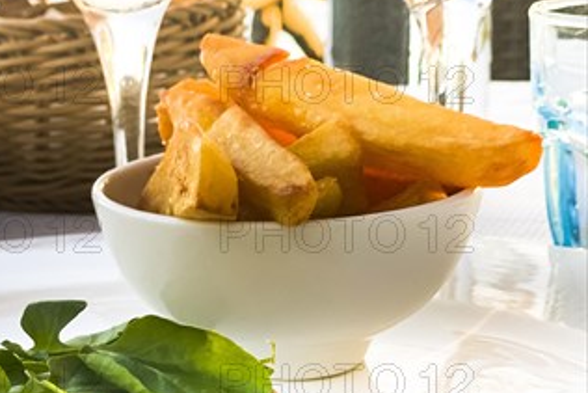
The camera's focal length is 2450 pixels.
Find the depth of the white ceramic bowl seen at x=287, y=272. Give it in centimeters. The white ceramic bowl seen at x=287, y=272 sits about 73.1 centimeters away.
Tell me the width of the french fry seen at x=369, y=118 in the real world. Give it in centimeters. Just about 2.3 centimeters.
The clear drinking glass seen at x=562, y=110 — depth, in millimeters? I'd estimate 892 millimeters.
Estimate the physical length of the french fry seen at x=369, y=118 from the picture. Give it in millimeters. I'd say 102 millimeters.
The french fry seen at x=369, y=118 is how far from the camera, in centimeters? 71.4 centimeters from the camera.
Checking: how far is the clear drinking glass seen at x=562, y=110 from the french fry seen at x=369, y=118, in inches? About 8.0 inches apart.
